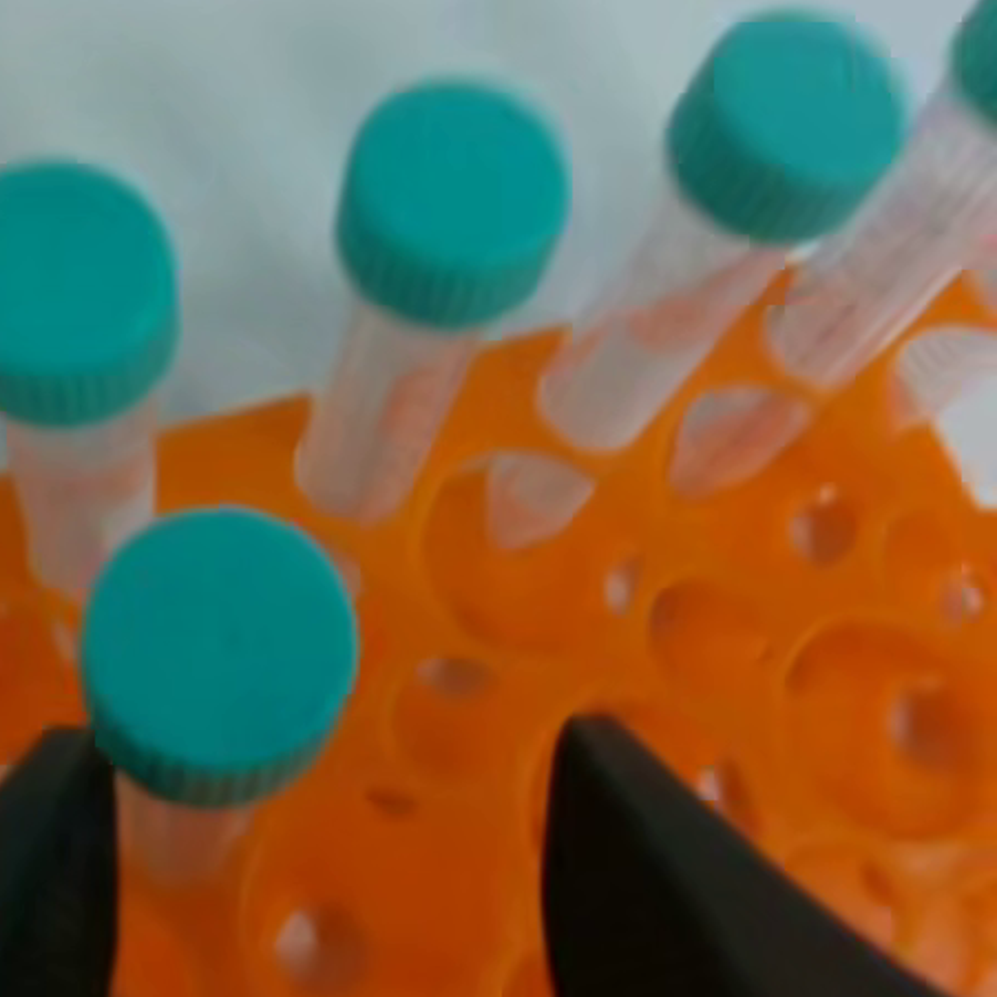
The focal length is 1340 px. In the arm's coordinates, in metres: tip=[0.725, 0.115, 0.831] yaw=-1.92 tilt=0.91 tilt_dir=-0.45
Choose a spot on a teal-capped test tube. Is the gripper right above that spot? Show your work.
Teal-capped test tube: pixel (215, 646)
Spot straight below the gripper: (243, 976)
Gap right in the picture ≈ -0.015 m
Gap up in the picture ≈ 0.000 m
Picture right, in the arm's axes = (cos(yaw), sin(yaw)) = (cos(-1.92), sin(-1.92)) = (-0.342, -0.940)
Picture up, in the arm's axes = (-sin(yaw), cos(yaw)) = (0.940, -0.342)
Move = gap right × picture right + gap up × picture up = -0.015 × (-0.342, -0.940) + 0.000 × (0.940, -0.342) = (0.005, 0.014) m
Target = tip + move = (0.725, 0.115) + (0.005, 0.014) = (0.730, 0.129) m
Length of the move = √(0.005² + 0.014²) = 0.015 m
Lined up (within 0.02 m)? 0.015 < 0.02, so yes
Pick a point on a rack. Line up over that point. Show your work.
Rack: pixel (688, 617)
Spot straight below the gripper: (243, 976)
Gap right in the picture ≈ 0.055 m
Gap up in the picture ≈ 0.038 m
Picture right, in the arm's axes = (cos(yaw), sin(yaw)) = (cos(-1.92), sin(-1.92)) = (-0.342, -0.940)
Picture up, in the arm's axes = (-sin(yaw), cos(yaw)) = (0.940, -0.342)
Move = gap right × picture right + gap up × picture up = 0.055 × (-0.342, -0.940) + 0.038 × (0.940, -0.342) = (0.017, -0.065) m
Target = tip + move = (0.725, 0.115) + (0.017, -0.065) = (0.742, 0.050) m
Length of the move = √(0.017² + (-0.065)²) = 0.067 m
Lined up before moving (within 0.02 m)? 0.067 ≥ 0.02, so no
